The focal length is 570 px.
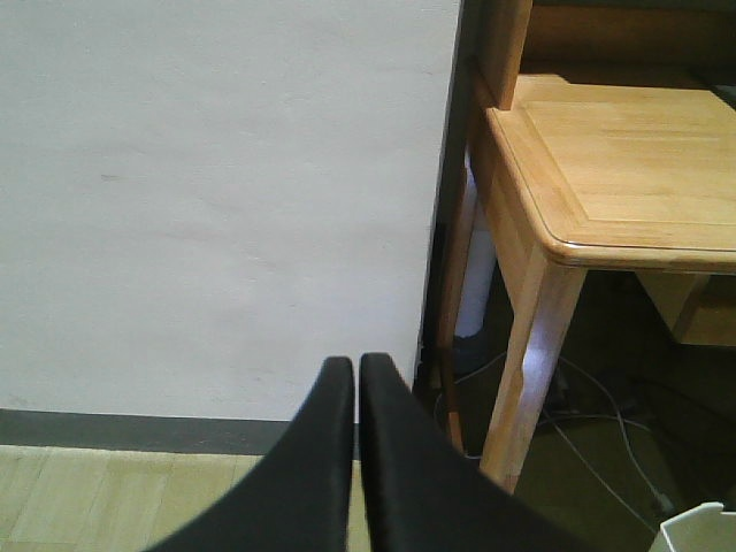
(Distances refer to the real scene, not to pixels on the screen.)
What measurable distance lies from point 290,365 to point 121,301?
30.0 cm

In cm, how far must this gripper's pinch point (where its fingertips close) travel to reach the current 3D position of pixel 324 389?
2.2

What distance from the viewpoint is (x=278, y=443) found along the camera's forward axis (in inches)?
3.31

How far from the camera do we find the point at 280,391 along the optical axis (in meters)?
1.05

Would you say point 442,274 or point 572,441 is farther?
point 572,441

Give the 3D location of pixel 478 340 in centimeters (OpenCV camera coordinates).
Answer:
(29.0, 21.2, 134.7)

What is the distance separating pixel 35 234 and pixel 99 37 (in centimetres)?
33.5

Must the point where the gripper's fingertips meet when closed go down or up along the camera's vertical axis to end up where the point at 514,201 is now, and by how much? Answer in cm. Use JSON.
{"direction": "up", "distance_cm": 8.2}

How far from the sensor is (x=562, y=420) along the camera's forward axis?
1.28 metres

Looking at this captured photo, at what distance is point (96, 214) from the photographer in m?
0.83

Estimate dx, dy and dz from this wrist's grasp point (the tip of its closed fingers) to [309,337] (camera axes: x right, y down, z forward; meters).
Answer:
(-0.078, 0.116, 0.845)

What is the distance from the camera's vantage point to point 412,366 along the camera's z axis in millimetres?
1001

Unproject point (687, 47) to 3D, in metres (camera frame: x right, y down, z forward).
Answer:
(0.506, -0.312, 0.880)

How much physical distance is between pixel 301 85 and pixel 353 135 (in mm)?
91

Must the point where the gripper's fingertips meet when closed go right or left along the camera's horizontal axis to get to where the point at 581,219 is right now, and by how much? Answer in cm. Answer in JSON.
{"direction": "right", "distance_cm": 20.2}

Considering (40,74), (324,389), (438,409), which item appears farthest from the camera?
(438,409)

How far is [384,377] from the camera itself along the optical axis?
105mm

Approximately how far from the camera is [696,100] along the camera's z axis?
0.77 metres

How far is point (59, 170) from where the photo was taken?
0.79 meters

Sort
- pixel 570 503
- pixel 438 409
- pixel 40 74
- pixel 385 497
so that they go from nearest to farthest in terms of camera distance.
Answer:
pixel 385 497, pixel 40 74, pixel 570 503, pixel 438 409

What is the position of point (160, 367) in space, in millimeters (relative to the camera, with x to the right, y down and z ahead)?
(-347, 207, 1018)

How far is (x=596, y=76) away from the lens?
843 millimetres

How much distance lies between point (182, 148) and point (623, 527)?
3.371 feet

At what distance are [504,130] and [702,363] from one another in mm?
1091

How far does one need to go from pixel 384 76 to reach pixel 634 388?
1.05m

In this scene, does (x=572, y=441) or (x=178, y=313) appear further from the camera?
(x=572, y=441)

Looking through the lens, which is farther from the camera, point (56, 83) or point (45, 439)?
point (45, 439)
